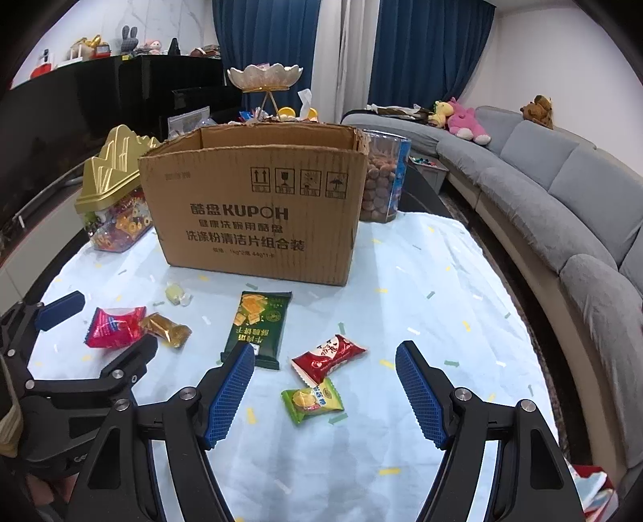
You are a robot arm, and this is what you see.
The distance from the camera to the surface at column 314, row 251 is 9 inches.
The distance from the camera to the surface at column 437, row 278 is 12 inches.
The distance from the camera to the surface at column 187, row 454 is 2 inches.
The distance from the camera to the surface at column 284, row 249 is 10 inches.
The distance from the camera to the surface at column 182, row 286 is 10 inches.
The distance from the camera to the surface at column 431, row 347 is 9 inches.
